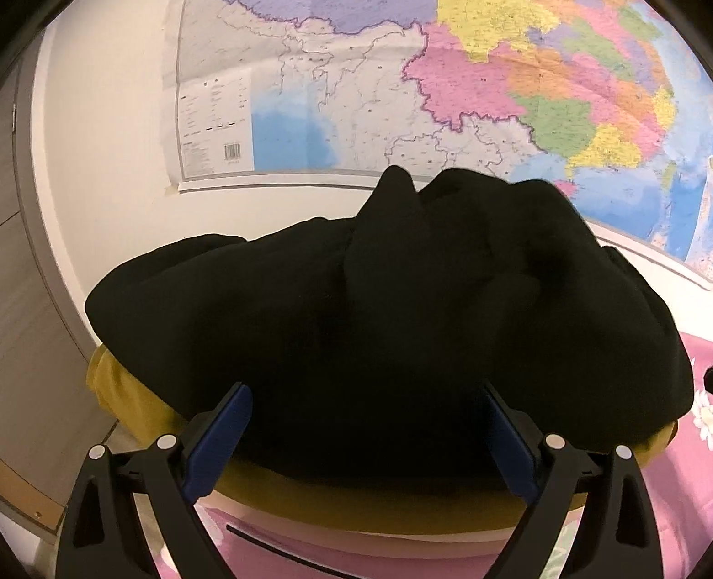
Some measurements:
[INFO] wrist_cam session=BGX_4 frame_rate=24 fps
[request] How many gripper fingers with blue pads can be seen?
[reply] There are two gripper fingers with blue pads.
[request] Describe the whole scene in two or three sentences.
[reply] A bulky heap of black fabric with mustard-yellow material beneath it sits in front of a pale wall, on pink patterned cloth. A colourful map hangs on the wall behind it, and a brown panel stands at the left. Two dark gripper fingers with blue inner pads reach in from the bottom.
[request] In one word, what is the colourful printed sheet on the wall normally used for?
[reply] Navigation
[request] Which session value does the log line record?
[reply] BGX_4
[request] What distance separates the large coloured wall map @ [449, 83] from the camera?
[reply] Roughly 21.3 centimetres.
